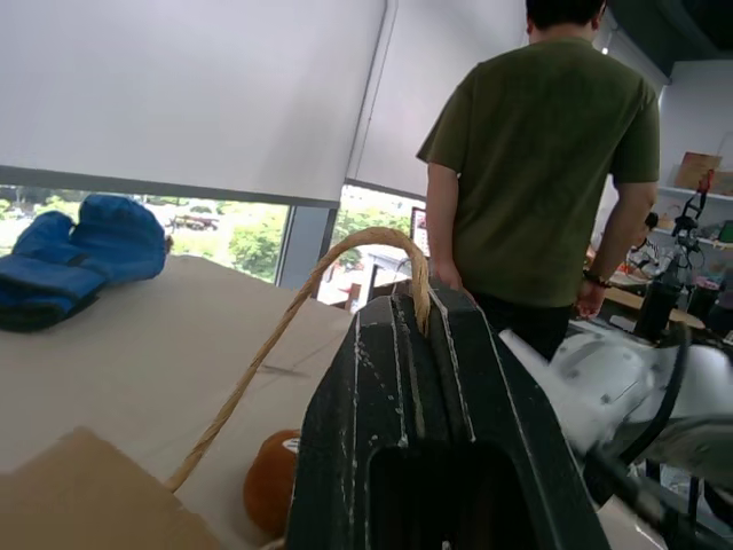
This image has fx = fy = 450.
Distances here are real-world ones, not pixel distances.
Operator: Please determine how far apart pixel column 465, row 385 and pixel column 576, row 18 are.
Robot: about 114.3 cm
Operator: Pixel column 465, row 385 — depth?
Robot: about 6.2 cm
Operator: What's the range from the camera to pixel column 580, row 166?
Robot: about 97.7 cm
Operator: Taking depth into account, what's the distance between pixel column 64, row 309 and pixel column 420, row 305?
Robot: about 49.2 cm
Operator: How far is pixel column 558, row 242 from where the picture was taken?
Robot: about 102.1 cm
